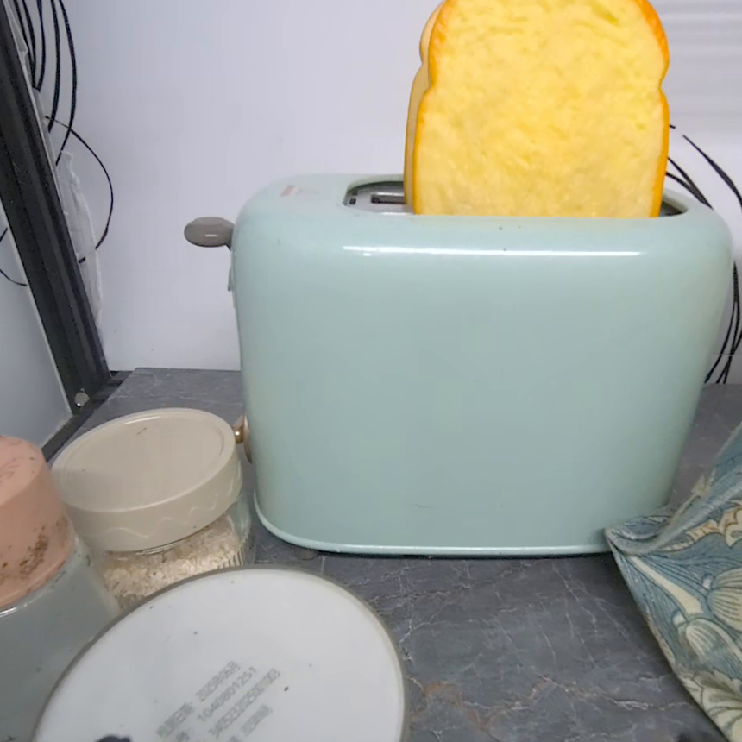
**Question:** Can you tell me whether the white-lidded jar at 248,677 or the mint-green toaster is closer to the camera? Reply in plain English.
**Answer:** Going with the white-lidded jar.

**Question:** Tell me the width of the mint-green toaster in the real world. (Unit: cm) Reply in plain English.
**Answer:** Best guess: 20.5 cm.

**Question:** So how far is the white-lidded jar at 248,677 from the mint-green toaster at 472,361 (cm)? Reply in plain English.
**Answer:** Straight line: 14.8 cm.

